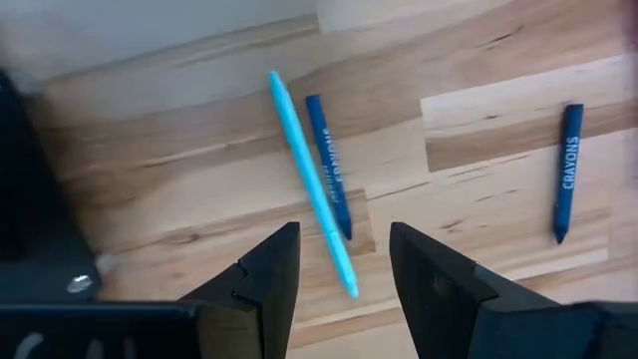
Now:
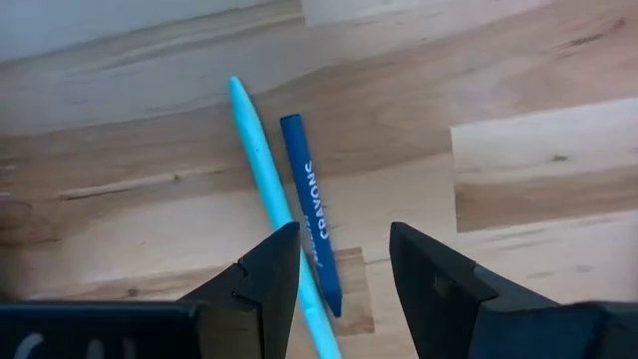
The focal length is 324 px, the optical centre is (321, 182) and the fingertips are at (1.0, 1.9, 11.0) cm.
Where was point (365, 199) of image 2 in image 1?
[365, 152]
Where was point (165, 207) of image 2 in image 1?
[220, 169]
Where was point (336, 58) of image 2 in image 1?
[343, 54]
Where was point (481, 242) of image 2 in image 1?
[445, 178]
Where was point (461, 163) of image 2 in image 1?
[428, 123]
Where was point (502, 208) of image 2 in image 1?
[457, 153]
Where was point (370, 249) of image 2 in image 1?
[370, 189]
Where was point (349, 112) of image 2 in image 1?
[353, 91]
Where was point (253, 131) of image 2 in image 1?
[287, 108]
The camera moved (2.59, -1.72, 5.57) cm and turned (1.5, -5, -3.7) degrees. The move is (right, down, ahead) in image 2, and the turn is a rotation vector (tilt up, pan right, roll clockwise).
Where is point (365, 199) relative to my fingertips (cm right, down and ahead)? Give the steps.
Match in image 1: (365, 152)
Lens distortion: small
Without the rotation = (365, 152) rotated by (-1.5, 5, 3.7) degrees = (396, 164)
Parallax in y = 164 - 199 = -35 px
Pixels from centre = 164 - 182 = -18 px
Depth = (focal length * move down - pixels from centre * move ahead) / parallax = (324 * (-1.72) - (-18) * 5.57) / (-35) = (-557.28 - (-100.26)) / (-35) = -457.02 / (-35) = 13.1 cm
Right of the camera = (x - centre x) * depth / focal length = (365 - 321) * 13.1 / 324 = 1.8 cm
Down from the camera = (y - centre y) * depth / focal length = (199 - 182) * 13.1 / 324 = 0.7 cm
From the fingertips = (right, down, depth) - fingertips = (1.8, 0.7, 13.1) - (1.0, 1.9, 11.0) = (0.8, -1.2, 2.1) cm
Between the fingers? no
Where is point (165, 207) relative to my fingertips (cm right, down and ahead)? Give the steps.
Match in image 1: (220, 169)
Lens distortion: small
Without the rotation = (220, 169) rotated by (-1.5, 5, 3.7) degrees = (251, 172)
Parallax in x = 251 - 165 = 86 px
Pixels from centre = 251 - 321 = -70 px
Depth = (focal length * move right - pixels from centre * move ahead) / parallax = (324 * 2.59 - (-70) * 5.57) / 86 = (839.16 - (-389.9)) / 86 = 1229.06 / 86 = 14.3 cm
Right of the camera = (x - centre x) * depth / focal length = (165 - 321) * 14.3 / 324 = -6.9 cm
Down from the camera = (y - centre y) * depth / focal length = (207 - 182) * 14.3 / 324 = 1.1 cm
From the fingertips = (right, down, depth) - fingertips = (-6.9, 1.1, 14.3) - (1.0, 1.9, 11.0) = (-7.9, -0.8, 3.3) cm
Between the fingers? no
